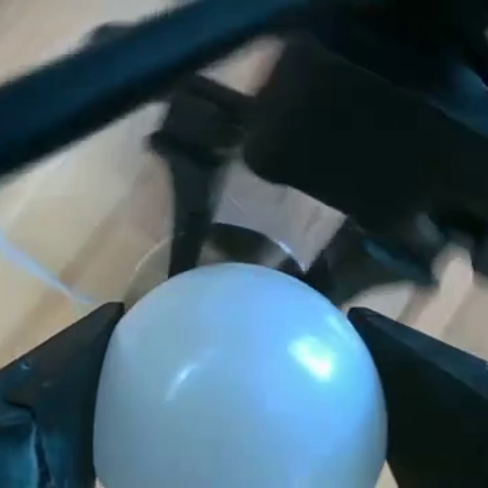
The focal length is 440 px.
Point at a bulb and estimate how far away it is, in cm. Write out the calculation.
Pixel: (240, 395)
Endpoints: (102, 375), (377, 375)
Apparent span = 377 - 102 = 275 px
Real span ≈ 5.2 cm
Depth = focal length * real span / apparent span = 440 * 5.2 / 275 = 8.3 cm
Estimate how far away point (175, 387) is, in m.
0.078
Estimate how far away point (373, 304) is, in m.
0.239
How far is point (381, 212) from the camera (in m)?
0.105
